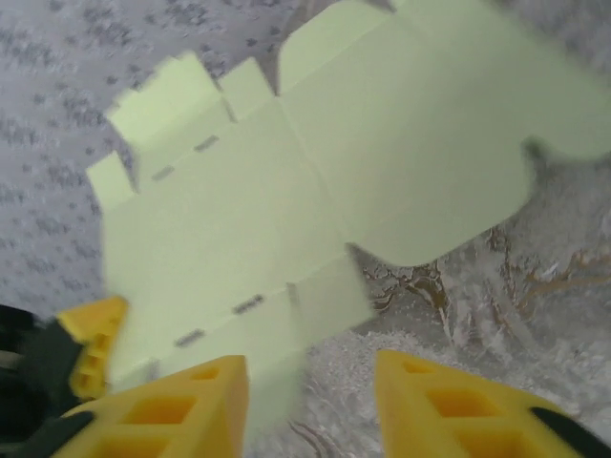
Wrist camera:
Q1. Locate any sheet with one point.
A1. (315, 190)

